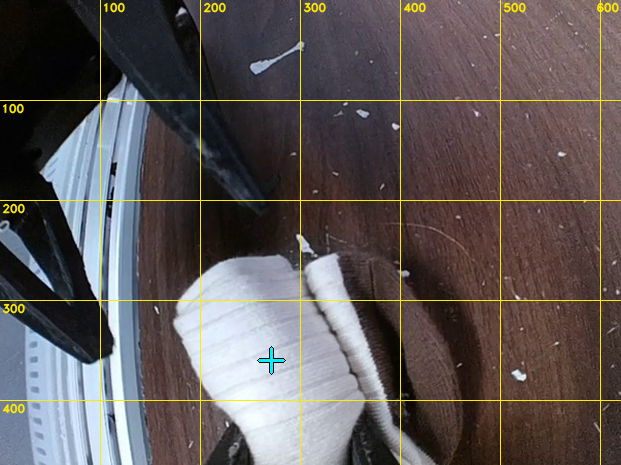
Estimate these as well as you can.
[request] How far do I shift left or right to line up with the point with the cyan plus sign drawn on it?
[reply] left by 0.7 centimetres
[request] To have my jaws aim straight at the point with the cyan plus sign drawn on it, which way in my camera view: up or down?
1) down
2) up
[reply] 2
